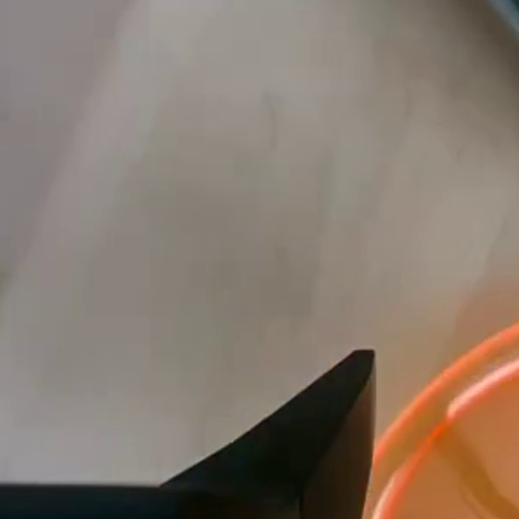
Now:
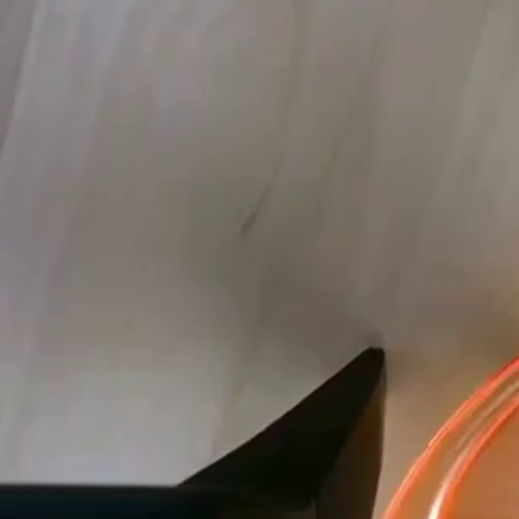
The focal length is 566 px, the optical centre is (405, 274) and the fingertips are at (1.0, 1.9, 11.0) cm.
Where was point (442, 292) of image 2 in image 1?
[380, 334]
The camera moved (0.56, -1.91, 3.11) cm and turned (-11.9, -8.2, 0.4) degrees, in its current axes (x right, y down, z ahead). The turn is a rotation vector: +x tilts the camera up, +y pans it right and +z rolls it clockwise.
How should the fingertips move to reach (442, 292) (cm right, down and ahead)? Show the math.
In image 1: (380, 334)
Lens distortion: small
Without the rotation = (380, 334) rotated by (11.9, 8.2, -0.4) degrees = (462, 216)
Disparity in y = 216 - 292 = -76 px
Pixels from centre = 216 - 274 = -58 px
Depth = (focal length * move down - pixels from centre * move ahead) / disparity = (566 * (-1.91) - (-58) * 3.11) / (-76) = (-1081.06 - (-180.38)) / (-76) = -900.68 / (-76) = 11.9 cm
Right of the camera = (x - centre x) * depth / focal length = (442 - 405) * 11.9 / 566 = 0.8 cm
Down from the camera = (y - centre y) * depth / focal length = (292 - 274) * 11.9 / 566 = 0.4 cm
From the fingertips = (right, down, depth) - fingertips = (0.8, 0.4, 11.9) - (1.0, 1.9, 11.0) = (-0.2, -1.5, 0.9) cm
Would closing now pinch that exact spot? maybe
